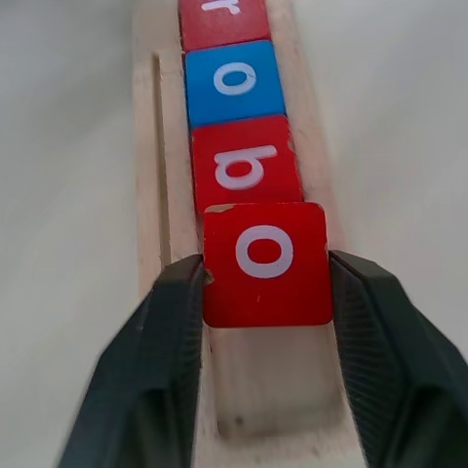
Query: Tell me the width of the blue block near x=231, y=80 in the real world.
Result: 31 millimetres
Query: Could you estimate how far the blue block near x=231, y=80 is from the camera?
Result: 129 millimetres
